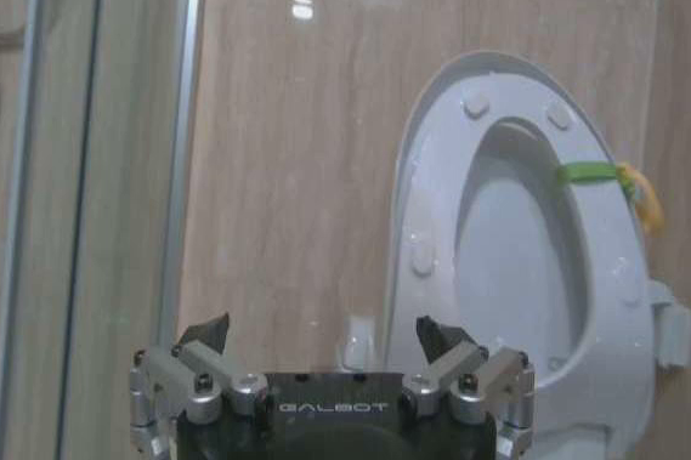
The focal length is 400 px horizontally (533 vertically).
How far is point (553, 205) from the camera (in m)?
0.628
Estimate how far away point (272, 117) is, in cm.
93.2
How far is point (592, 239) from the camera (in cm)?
57.4
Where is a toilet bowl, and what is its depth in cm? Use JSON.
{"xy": [521, 259], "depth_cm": 64.5}
